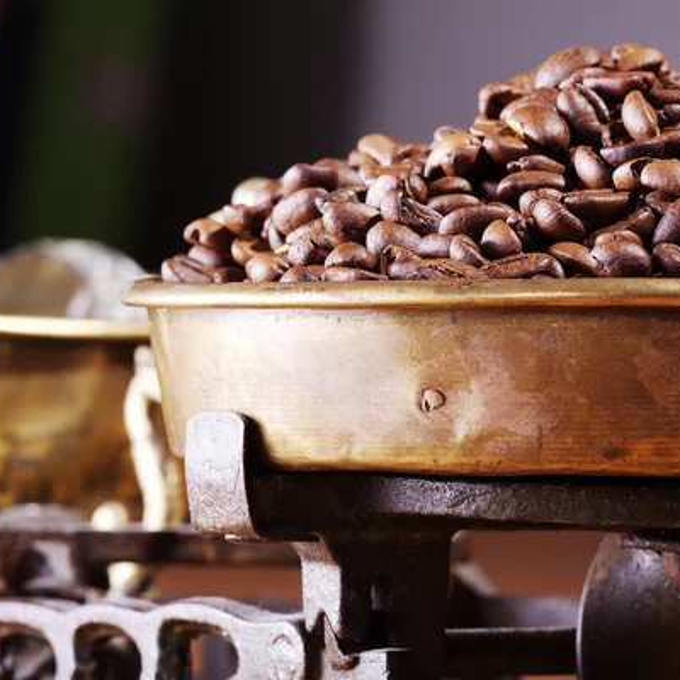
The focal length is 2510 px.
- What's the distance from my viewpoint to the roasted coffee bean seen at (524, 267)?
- Maybe 36.9 centimetres.
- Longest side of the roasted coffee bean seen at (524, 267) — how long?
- Around 1.2 centimetres long.
